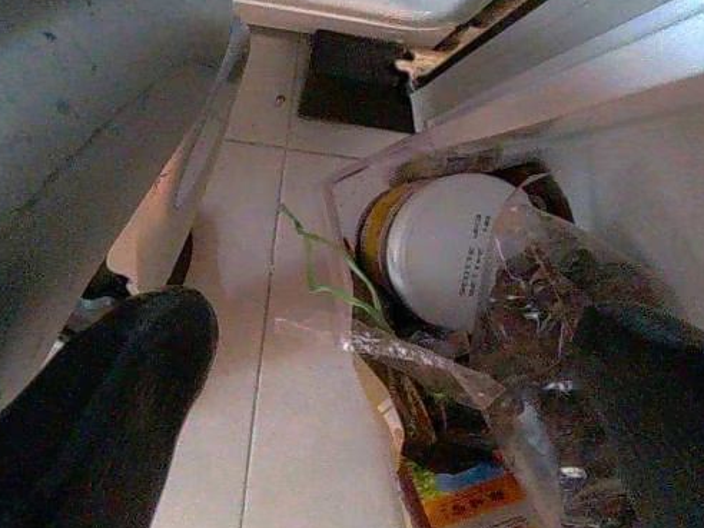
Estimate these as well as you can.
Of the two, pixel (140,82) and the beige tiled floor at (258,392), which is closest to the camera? pixel (140,82)
